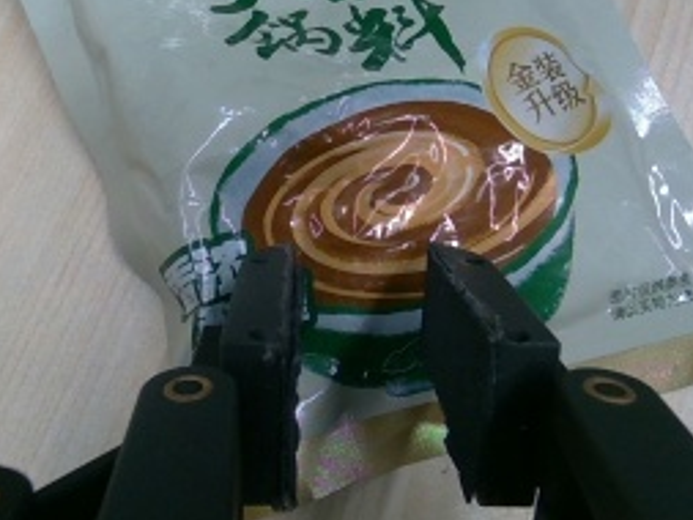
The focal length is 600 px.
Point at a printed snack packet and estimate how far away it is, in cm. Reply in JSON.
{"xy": [354, 94], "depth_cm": 11.0}
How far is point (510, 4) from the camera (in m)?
0.126
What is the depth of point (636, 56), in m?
0.127
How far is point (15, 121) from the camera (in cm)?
13.1
